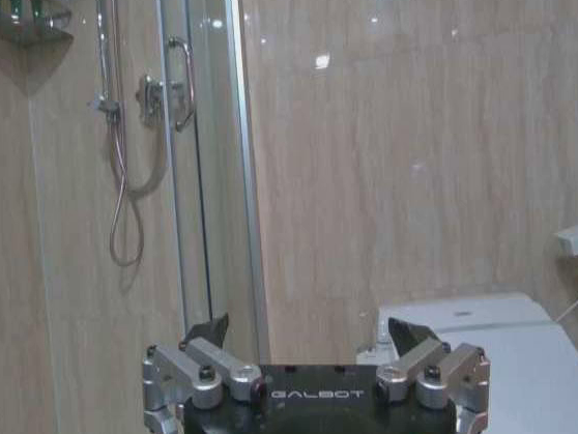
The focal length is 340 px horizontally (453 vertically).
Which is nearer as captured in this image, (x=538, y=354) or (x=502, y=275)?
(x=538, y=354)

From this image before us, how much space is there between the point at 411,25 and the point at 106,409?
1.49 meters

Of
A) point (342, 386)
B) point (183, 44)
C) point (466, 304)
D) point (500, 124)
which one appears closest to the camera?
point (342, 386)

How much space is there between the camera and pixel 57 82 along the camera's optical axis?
4.122ft

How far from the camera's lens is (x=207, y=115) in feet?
3.65

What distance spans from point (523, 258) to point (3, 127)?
1760 millimetres

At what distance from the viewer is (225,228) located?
1123 mm

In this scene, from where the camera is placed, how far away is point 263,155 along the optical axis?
3.784 feet

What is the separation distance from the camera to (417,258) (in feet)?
3.57

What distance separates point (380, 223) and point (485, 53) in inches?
20.25

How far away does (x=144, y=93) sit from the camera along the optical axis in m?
1.14

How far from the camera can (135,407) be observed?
1.24 meters

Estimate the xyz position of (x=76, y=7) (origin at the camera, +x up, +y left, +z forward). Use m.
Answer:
(0.565, 0.766, 1.228)

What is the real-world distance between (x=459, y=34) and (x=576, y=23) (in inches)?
13.65

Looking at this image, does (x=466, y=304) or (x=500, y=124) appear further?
(x=500, y=124)

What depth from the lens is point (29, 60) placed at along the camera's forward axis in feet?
4.15

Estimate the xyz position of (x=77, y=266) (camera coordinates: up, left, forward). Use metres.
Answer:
(-0.140, 0.792, 1.272)

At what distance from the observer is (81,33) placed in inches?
48.57

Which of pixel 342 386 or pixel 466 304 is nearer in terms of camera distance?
pixel 342 386

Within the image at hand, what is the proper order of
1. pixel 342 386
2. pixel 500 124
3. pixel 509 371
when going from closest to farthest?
pixel 342 386, pixel 509 371, pixel 500 124

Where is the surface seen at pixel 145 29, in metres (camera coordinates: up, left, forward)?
(0.493, 0.502, 1.191)

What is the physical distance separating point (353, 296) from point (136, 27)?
1.03m

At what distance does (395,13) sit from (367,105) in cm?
23.4
